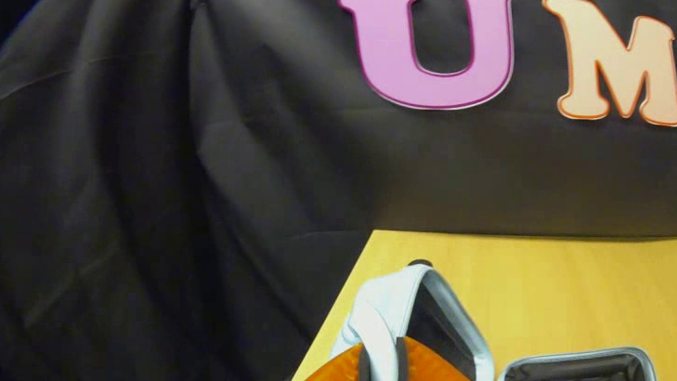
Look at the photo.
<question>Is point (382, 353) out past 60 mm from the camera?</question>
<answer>yes</answer>
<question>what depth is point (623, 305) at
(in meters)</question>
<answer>approximately 0.236 m</answer>
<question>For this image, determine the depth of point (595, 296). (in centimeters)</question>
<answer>approximately 27.2 cm</answer>
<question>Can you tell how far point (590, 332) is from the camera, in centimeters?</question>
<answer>approximately 22.8 cm</answer>
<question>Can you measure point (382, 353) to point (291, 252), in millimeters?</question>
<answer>approximately 560 mm</answer>
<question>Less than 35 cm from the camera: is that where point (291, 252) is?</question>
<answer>no</answer>
